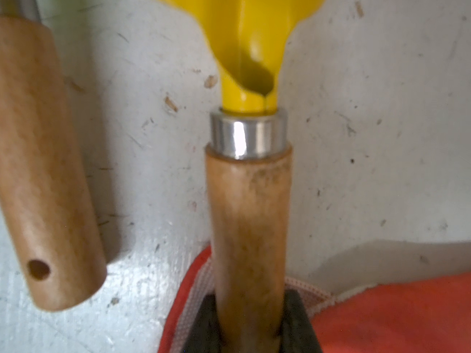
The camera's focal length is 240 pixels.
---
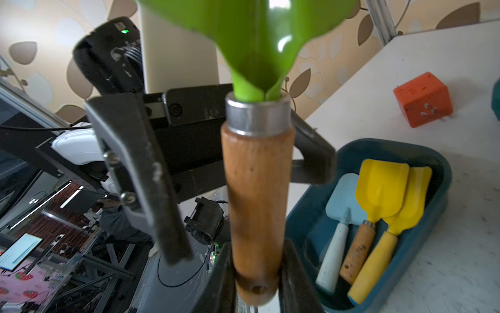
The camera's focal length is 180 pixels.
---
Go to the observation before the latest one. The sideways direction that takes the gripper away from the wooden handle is right.
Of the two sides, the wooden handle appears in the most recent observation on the right.
